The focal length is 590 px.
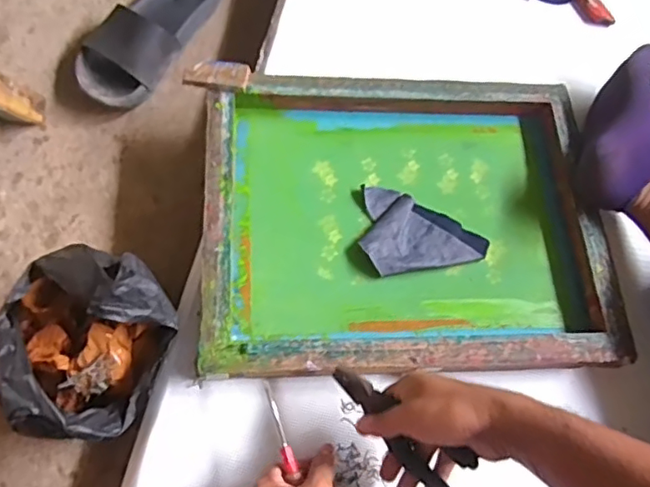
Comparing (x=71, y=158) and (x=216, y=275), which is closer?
(x=216, y=275)

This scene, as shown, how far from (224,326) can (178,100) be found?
0.350m

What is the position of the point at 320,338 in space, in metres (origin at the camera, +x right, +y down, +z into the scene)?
(-0.004, 0.097, 0.606)

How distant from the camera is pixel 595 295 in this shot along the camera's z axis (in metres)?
0.645

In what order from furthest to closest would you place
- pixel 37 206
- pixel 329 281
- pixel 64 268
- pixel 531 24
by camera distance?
1. pixel 531 24
2. pixel 37 206
3. pixel 329 281
4. pixel 64 268

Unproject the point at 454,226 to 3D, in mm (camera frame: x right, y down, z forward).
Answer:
(151, -20, 679)

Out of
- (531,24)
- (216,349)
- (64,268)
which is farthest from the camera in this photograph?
(531,24)

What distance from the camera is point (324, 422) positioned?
60.3 centimetres

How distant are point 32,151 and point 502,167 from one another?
23.55 inches

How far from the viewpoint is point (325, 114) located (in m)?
0.726

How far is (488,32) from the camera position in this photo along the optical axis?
0.848 metres

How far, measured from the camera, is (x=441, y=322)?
25.65 inches

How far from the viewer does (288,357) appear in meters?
0.585

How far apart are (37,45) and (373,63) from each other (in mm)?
476

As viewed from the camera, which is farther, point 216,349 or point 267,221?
point 267,221

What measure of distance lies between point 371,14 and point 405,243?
0.393 metres

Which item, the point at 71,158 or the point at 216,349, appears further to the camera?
the point at 71,158

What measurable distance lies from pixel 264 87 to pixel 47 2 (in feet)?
1.286

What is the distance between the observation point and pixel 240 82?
2.239ft

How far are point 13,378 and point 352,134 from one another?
0.448 metres

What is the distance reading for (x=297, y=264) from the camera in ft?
2.162

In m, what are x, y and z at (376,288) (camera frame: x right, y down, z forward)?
(0.058, 0.050, 0.650)

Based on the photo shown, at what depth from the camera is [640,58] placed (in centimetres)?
69.5
